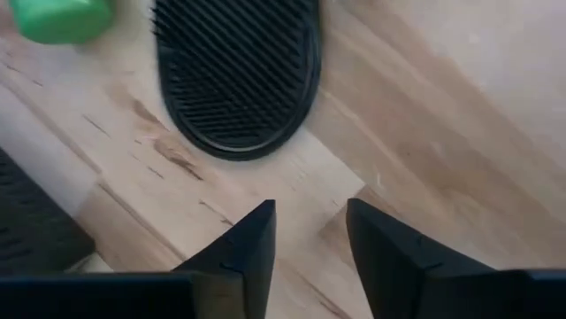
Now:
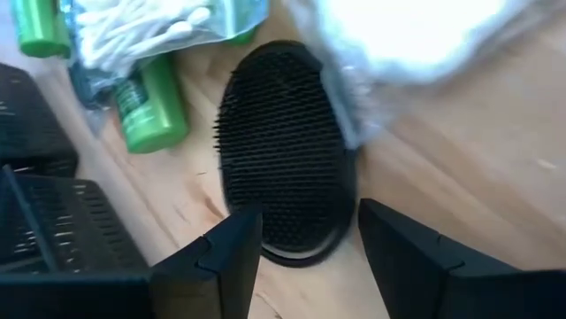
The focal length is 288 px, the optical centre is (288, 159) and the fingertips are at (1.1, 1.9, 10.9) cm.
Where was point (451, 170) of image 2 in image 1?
[402, 48]
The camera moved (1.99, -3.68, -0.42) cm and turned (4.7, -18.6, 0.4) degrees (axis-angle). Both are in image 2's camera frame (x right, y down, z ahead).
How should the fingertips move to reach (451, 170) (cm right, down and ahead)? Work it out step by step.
Match in image 1: (402, 48)
Lens distortion: small
Corrected for the turn = (402, 48) rotated by (-4.7, 18.6, -0.4) degrees = (524, 53)
Shift in y = 53 − 170 = -117 px
Pixels from centre = 53 − 159 = -106 px
Depth = (focal length × move down − pixels from centre × move ahead) ÷ shift = (288 × (-3.68) − (-106) × (-0.42)) ÷ (-117) = (-1059.84 − 44.52) ÷ (-117) = -1104.36 ÷ (-117) = 9.4 cm
Right of the camera = (x − centre x) × depth ÷ focal length = (451 − 288) × 9.4 ÷ 288 = 5.3 cm
Down from the camera = (y − centre y) × depth ÷ focal length = (170 − 159) × 9.4 ÷ 288 = 0.4 cm
From the fingertips = (right, down, depth) − fingertips = (5.3, 0.4, 9.4) − (1.1, 1.9, 10.9) = (4.2, -1.5, -1.5) cm
Would the fingertips close on that exact spot? no
